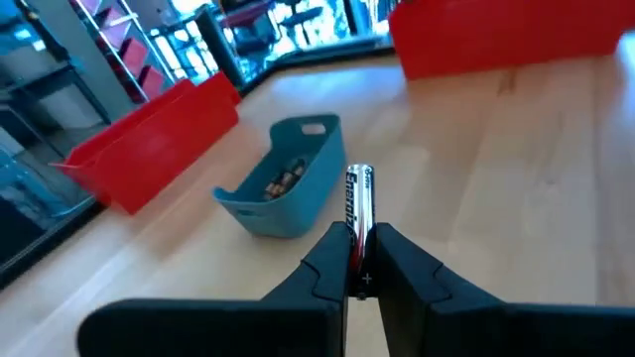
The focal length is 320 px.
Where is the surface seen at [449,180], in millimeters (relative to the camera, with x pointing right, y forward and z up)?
(128, 318, 1)

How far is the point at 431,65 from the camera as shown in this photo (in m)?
0.494

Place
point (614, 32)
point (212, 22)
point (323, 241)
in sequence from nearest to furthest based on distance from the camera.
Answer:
point (323, 241) → point (614, 32) → point (212, 22)

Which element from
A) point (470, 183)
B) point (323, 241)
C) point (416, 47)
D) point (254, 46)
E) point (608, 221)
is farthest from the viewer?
point (254, 46)

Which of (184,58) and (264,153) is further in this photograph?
(184,58)

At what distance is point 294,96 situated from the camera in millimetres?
637

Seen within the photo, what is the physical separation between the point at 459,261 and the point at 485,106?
23.6 cm

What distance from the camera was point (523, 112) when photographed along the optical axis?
36.4 centimetres

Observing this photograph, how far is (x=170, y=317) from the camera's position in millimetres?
35

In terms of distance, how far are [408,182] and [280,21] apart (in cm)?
358.1

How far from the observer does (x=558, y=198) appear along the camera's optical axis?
261 millimetres

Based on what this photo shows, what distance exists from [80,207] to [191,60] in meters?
4.144

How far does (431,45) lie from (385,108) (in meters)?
0.114

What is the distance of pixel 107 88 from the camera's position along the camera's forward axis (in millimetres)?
3679

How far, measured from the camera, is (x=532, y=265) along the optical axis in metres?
0.227

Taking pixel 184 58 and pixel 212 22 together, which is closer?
pixel 212 22

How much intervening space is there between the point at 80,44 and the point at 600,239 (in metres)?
4.438

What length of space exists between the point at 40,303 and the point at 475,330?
501 millimetres

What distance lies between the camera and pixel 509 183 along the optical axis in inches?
11.42

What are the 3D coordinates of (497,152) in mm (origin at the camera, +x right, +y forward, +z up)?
(181, 327, 30)

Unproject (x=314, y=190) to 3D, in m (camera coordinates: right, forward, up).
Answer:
(-0.006, 0.314, -0.009)

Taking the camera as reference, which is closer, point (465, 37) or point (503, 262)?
point (503, 262)

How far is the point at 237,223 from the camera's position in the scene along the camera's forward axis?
37.6 centimetres
